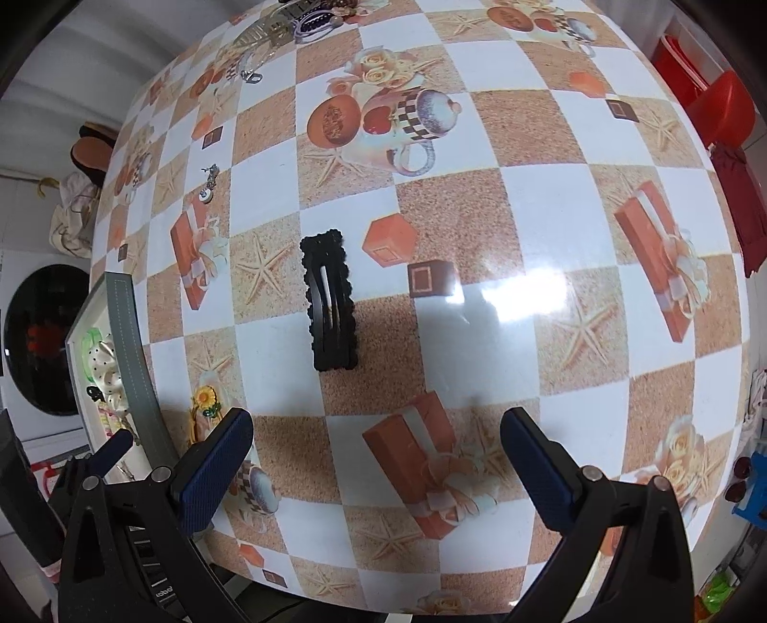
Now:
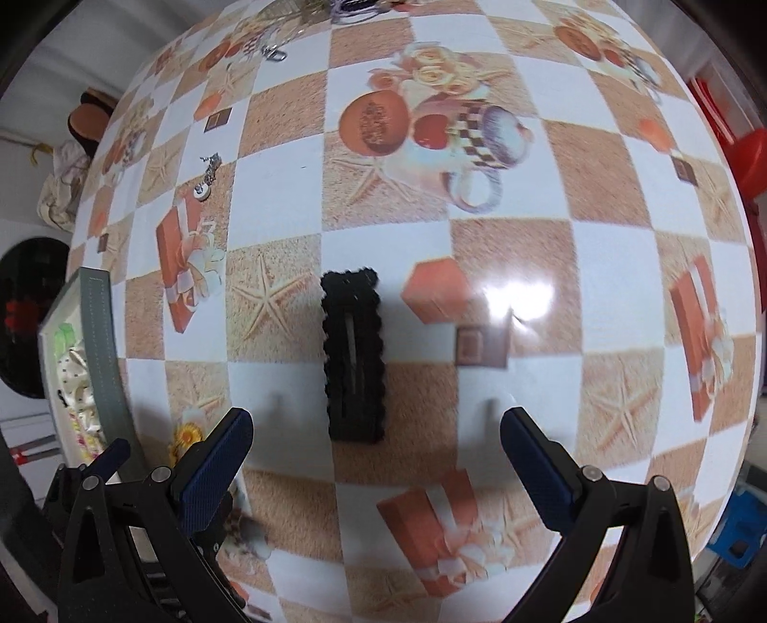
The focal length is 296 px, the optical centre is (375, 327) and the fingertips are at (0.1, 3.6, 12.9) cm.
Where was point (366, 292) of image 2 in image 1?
[334, 247]
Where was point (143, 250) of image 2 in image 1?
[160, 251]
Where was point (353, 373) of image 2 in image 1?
[330, 313]
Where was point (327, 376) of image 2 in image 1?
[310, 319]
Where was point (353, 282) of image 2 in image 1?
[323, 242]
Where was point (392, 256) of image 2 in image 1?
[353, 219]
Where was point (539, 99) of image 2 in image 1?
[467, 76]
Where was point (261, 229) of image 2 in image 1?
[254, 217]
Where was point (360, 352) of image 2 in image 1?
[334, 296]
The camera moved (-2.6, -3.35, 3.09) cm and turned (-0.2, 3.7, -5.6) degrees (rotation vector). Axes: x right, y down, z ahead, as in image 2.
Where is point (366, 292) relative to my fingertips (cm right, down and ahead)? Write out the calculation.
In image 1: (334, 247)
Lens distortion: small
Without the rotation = (334, 247) rotated by (0.2, -3.7, 5.6) degrees = (322, 240)
Parallax in y = 240 − 292 = -52 px
Pixels from centre = 240 − 327 = -87 px
Depth = (focal length × move down − pixels from centre × move ahead) / parallax = (296 × (-3.35) − (-87) × 3.09) / (-52) = (-991.6 − (-268.83)) / (-52) = -722.77 / (-52) = 13.9 cm
Right of the camera = (x − centre x) × depth / focal length = (366 − 375) × 13.9 / 296 = -0.4 cm
Down from the camera = (y − centre y) × depth / focal length = (292 − 327) × 13.9 / 296 = -1.6 cm
Offset = (right, down, depth) − fingertips = (-0.4, -1.6, 13.9) − (0.1, 3.6, 12.9) = (-0.5, -5.2, 1.0) cm
If I closed now, would that point be between the fingertips? no
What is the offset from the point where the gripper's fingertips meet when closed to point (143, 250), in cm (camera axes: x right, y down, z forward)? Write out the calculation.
In image 1: (160, 251)
Lens distortion: too large to triangulate
Depth by eye ≈ 18.0 cm
Right of the camera ≈ -19.0 cm
Down from the camera ≈ -6.2 cm
Offset = (right, down, depth) − fingertips = (-19.0, -6.2, 18.0) − (0.1, 3.6, 12.9) = (-19.1, -9.8, 5.1) cm
If I closed now, would that point be between the fingertips? no
